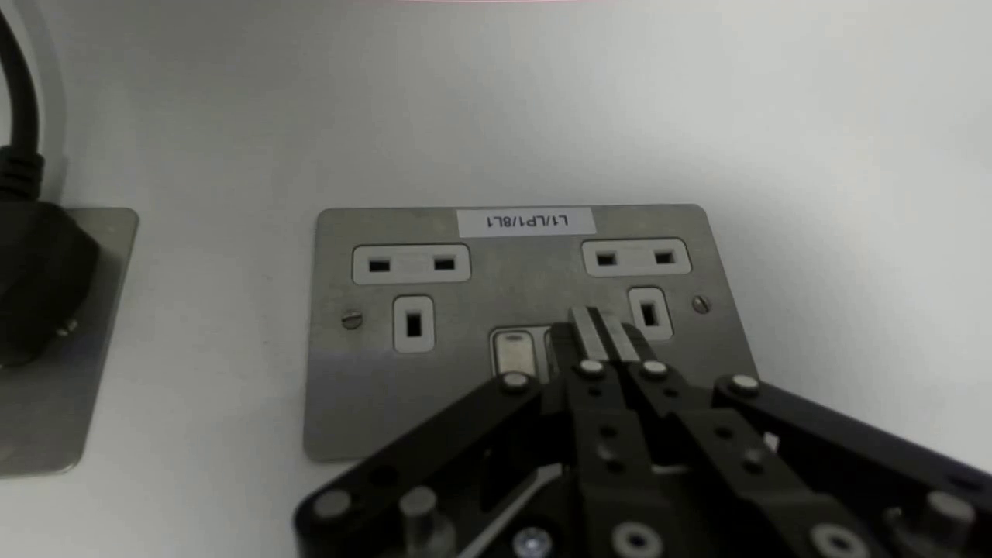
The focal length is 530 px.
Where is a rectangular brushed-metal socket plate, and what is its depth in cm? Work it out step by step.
Position in the image: (524, 291)
Opposite edges: (307, 341), (719, 256)
Size in pixels = √((719 − 307)² + (341 − 256)²) = 421 px
True size ≈ 14.9 cm
Distance from the camera = focal length × true size / size in pixels = 530 × 14.9 / 421 = 18.8 cm
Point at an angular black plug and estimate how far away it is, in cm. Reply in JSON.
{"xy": [39, 274], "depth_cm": 14.8}
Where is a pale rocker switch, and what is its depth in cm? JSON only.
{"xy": [514, 354], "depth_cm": 17.3}
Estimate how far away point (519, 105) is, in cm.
22.3
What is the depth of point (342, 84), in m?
0.218
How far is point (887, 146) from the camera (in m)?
0.235
